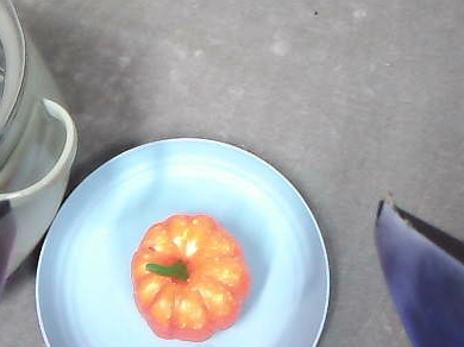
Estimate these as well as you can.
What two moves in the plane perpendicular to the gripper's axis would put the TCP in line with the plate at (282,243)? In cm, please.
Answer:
Right 6.4 cm, down 16.1 cm
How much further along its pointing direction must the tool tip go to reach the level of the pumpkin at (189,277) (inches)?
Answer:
6.2 in
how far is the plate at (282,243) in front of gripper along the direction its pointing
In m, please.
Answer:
0.218 m
